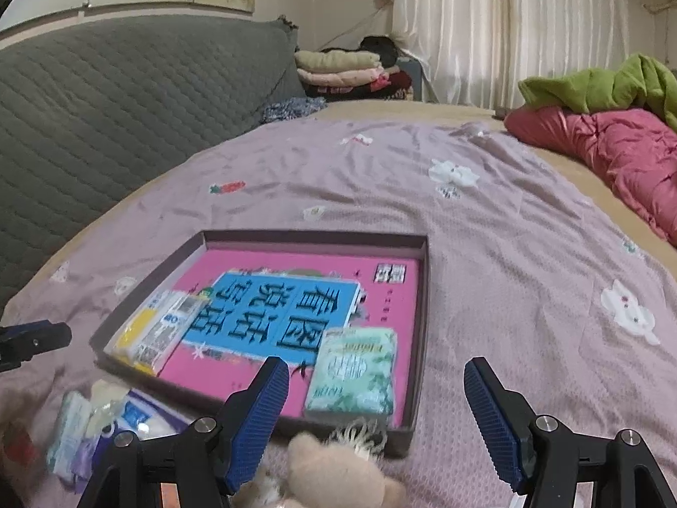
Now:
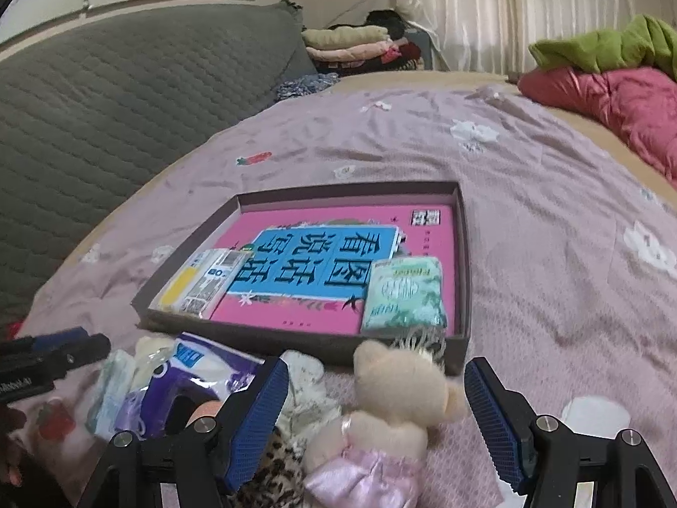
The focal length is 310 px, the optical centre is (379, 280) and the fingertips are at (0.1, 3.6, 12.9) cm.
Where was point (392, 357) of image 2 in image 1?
[325, 455]
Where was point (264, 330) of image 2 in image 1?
[208, 398]
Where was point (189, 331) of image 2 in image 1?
[138, 388]
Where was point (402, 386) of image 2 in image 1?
[333, 485]
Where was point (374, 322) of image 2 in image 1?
[316, 405]
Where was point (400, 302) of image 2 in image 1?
[345, 384]
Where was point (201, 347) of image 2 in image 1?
[148, 407]
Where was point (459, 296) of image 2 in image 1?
[412, 374]
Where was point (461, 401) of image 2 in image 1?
[398, 494]
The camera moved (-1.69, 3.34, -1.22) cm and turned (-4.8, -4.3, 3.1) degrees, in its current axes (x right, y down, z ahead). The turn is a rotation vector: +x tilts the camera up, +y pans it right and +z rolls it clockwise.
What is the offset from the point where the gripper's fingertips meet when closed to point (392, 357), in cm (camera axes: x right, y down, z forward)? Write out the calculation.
Same point in image 1: (325, 455)
Lens distortion: too large to triangulate
Depth by eye ≈ 14.2 cm
Right of the camera = (x - centre x) * depth / focal length = (392 - 379) * 14.2 / 310 = 0.6 cm
Down from the camera = (y - centre y) * depth / focal length = (357 - 280) * 14.2 / 310 = 3.5 cm
From the fingertips = (right, down, depth) - fingertips = (0.6, 3.5, 14.2) - (0.1, 3.6, 12.9) = (0.5, -0.1, 1.3) cm
Between the fingers? maybe
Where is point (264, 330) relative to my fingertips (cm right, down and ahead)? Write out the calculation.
Same point in image 1: (208, 398)
Lens distortion: too large to triangulate
Depth by eye ≈ 19.0 cm
Right of the camera ≈ -7.4 cm
Down from the camera ≈ 3.3 cm
From the fingertips = (right, down, depth) - fingertips = (-7.4, 3.3, 19.0) - (0.1, 3.6, 12.9) = (-7.5, -0.3, 6.1) cm
Between the fingers? no
